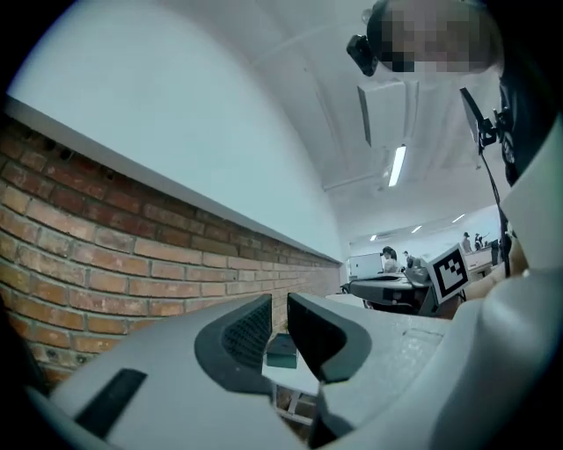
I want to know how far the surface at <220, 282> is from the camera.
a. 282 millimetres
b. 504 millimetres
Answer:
b. 504 millimetres
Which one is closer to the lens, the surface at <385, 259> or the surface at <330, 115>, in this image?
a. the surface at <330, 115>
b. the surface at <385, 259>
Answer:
a. the surface at <330, 115>
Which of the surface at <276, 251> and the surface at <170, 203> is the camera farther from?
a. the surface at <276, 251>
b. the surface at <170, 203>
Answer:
a. the surface at <276, 251>
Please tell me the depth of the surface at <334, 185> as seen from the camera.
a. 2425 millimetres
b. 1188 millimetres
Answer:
a. 2425 millimetres
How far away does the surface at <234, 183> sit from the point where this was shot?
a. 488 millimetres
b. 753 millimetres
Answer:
a. 488 millimetres
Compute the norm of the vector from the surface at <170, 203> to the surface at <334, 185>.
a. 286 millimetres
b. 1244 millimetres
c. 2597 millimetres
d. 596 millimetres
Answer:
c. 2597 millimetres
